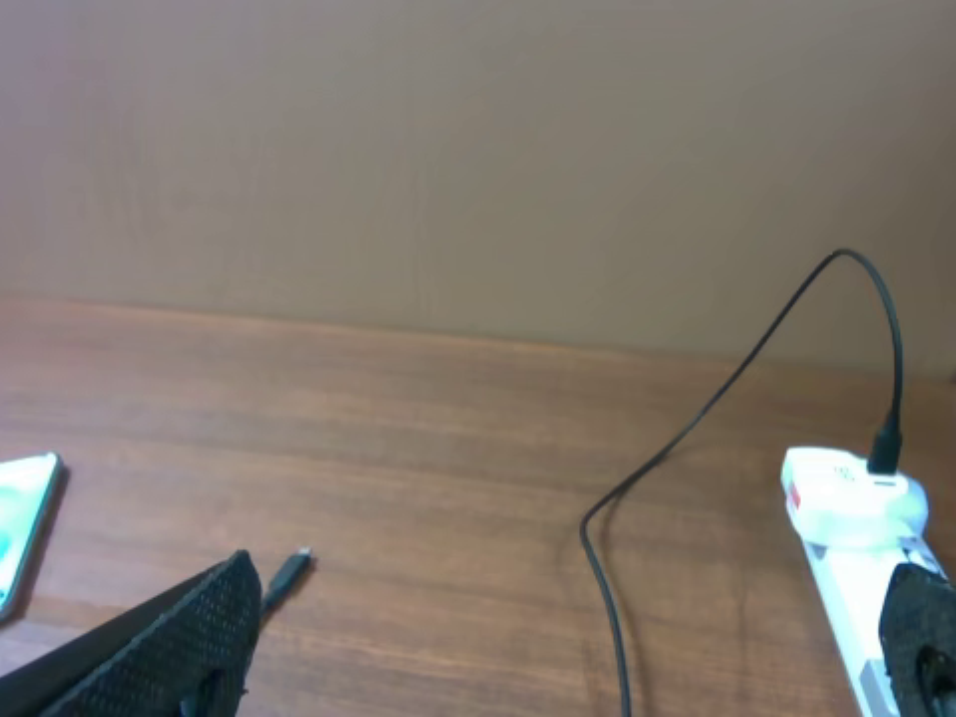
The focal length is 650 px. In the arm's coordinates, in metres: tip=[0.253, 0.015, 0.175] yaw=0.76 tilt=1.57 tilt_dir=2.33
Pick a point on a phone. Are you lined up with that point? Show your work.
Phone: pixel (0, 494)
Where the gripper would land if lowered vertically: below the image
Offset right in the image ≈ -0.333 m
Offset up in the image ≈ 0.239 m
Image right, in the arm's axes = (cos(yaw), sin(yaw)) = (cos(0.76), sin(0.76)) = (0.725, 0.689)
Image up, in the arm's axes = (-sin(yaw), cos(yaw)) = (-0.689, 0.725)
Move = offset right · image right + offset up · image up = -0.333 · (0.725, 0.689) + 0.239 · (-0.689, 0.725) = (-0.406, -0.056) m
Goal = tip + move = (0.253, 0.015) + (-0.406, -0.056) = (-0.153, -0.041) m
Distance to move = √((-0.406)² + (-0.056)²) = 0.410 m
Lined up (within 0.02 m)? 0.410 ≥ 0.02, so no
